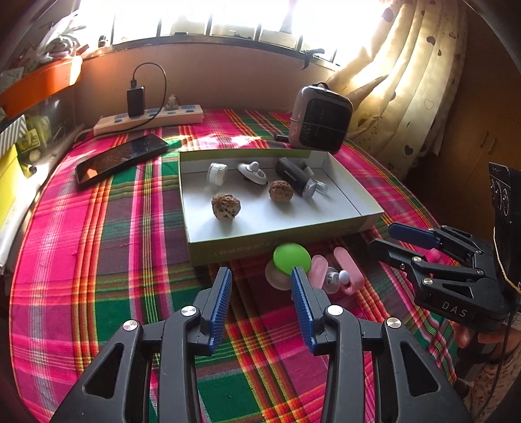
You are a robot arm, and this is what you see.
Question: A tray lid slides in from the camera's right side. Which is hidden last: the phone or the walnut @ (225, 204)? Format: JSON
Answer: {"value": "the phone"}

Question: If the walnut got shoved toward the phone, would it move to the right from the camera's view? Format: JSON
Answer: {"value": "no"}

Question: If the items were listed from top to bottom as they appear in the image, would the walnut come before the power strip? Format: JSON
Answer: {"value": "no"}

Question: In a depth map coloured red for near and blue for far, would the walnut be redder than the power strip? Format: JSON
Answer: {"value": "yes"}

